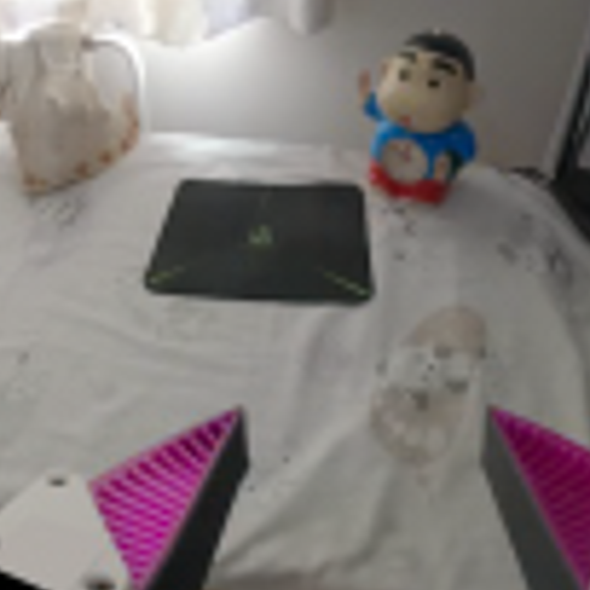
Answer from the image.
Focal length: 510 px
* **distance pixel [482, 147] to the white cloth-covered table @ [72, 390]:** 0.875 m
* **point-to-point distance pixel [31, 292]–pixel [315, 413]:** 0.341 m
* **pixel [482, 147]/pixel [442, 78] closer to camera:** pixel [442, 78]
